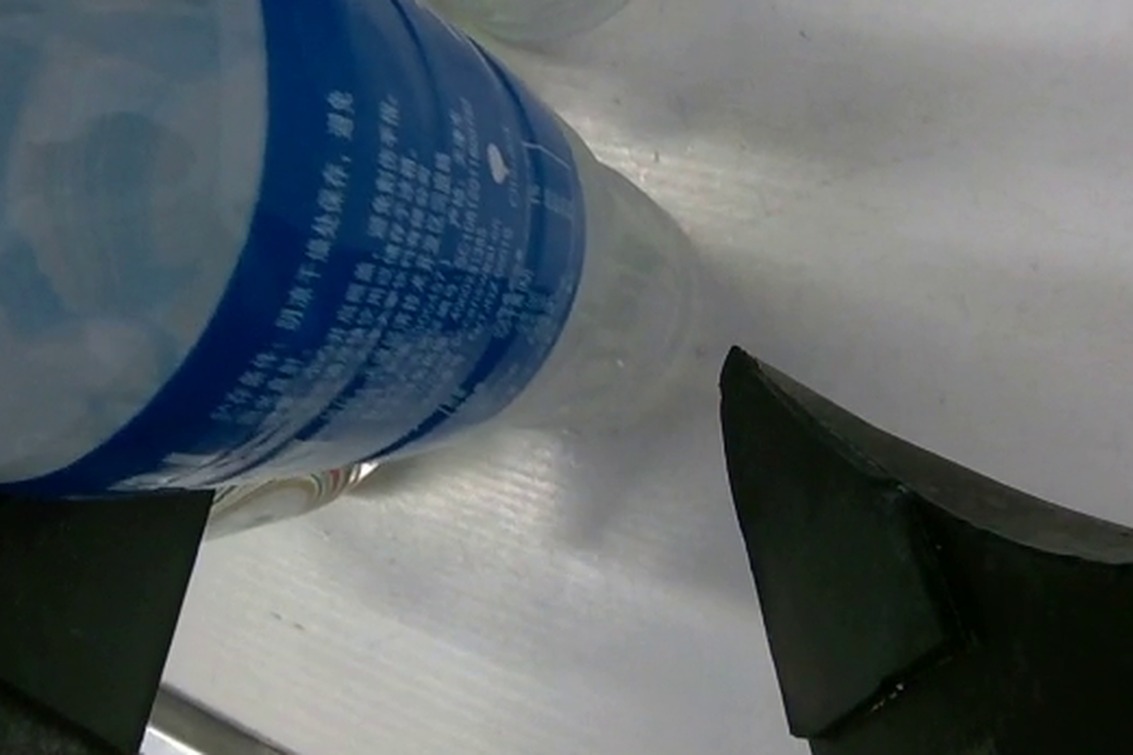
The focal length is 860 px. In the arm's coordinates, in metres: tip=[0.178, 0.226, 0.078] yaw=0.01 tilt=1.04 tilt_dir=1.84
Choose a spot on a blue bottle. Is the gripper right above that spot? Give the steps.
Blue bottle: pixel (225, 233)
Going straight down, the gripper lands at: (472, 378)
Error right in the picture ~ 0.021 m (measured in the arm's xy plane; from this camera angle, the point appears left of the landing spot)
Error up in the picture ~ 0.012 m
Picture right, in the arm's axes = (cos(yaw), sin(yaw)) = (cos(0.01), sin(0.01)) = (1.000, 0.010)
Picture up, in the arm's axes = (-sin(yaw), cos(yaw)) = (-0.010, 1.000)
Move = error right * picture right + error up * picture up = 0.021 * (1.000, 0.010) + 0.012 * (-0.010, 1.000) = (0.021, 0.012) m
Goal = tip + move = (0.178, 0.226) + (0.021, 0.012) = (0.199, 0.238) m
Distance to move = sqrt(0.021**2 + 0.012**2) = 0.024 m
Lined up (within 0.02 m)? 0.024 >= 0.02, so no
